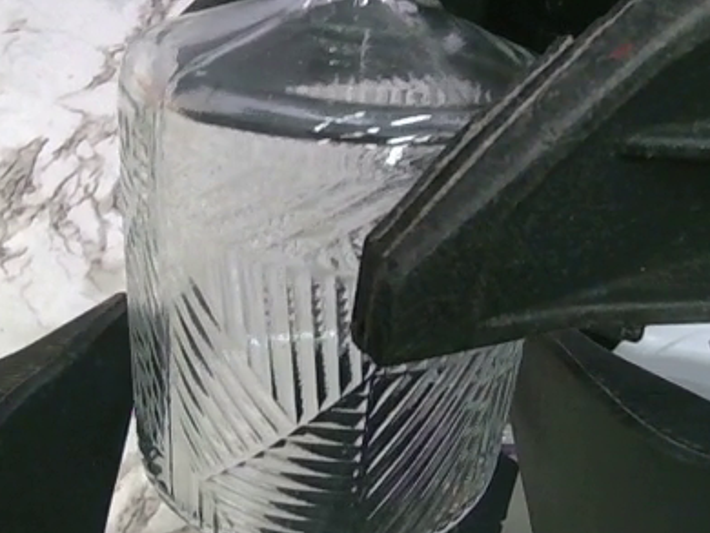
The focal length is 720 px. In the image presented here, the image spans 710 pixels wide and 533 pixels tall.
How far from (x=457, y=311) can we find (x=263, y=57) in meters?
0.040

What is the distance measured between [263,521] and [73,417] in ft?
0.110

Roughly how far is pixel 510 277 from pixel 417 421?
0.099 ft

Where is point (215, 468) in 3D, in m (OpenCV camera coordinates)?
(-0.020, 0.029, 0.106)

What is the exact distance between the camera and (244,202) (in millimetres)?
87

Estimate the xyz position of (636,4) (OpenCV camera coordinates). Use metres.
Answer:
(0.030, -0.028, 0.075)

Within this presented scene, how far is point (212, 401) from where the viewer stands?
10.1 cm

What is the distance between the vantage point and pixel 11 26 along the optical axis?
382 mm

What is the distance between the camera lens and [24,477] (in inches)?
3.76

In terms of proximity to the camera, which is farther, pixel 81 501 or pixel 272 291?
pixel 81 501

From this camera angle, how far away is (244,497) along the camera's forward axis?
10.5 cm

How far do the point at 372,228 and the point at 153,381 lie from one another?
1.93 inches

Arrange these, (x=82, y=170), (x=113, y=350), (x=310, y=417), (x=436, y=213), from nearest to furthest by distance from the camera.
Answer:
(x=436, y=213), (x=310, y=417), (x=113, y=350), (x=82, y=170)

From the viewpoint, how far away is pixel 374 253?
0.074 metres

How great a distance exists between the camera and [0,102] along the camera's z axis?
0.369 meters

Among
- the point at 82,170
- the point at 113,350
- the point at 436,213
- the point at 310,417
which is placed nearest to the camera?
the point at 436,213

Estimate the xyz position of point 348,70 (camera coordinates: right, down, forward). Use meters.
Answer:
(-0.001, -0.024, 0.086)

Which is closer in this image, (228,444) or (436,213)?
(436,213)

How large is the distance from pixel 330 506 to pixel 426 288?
0.146 feet

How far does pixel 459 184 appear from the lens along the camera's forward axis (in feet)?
0.244

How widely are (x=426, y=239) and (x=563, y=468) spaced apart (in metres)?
0.052

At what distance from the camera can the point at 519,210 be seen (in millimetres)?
74

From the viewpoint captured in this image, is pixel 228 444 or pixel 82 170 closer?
pixel 228 444
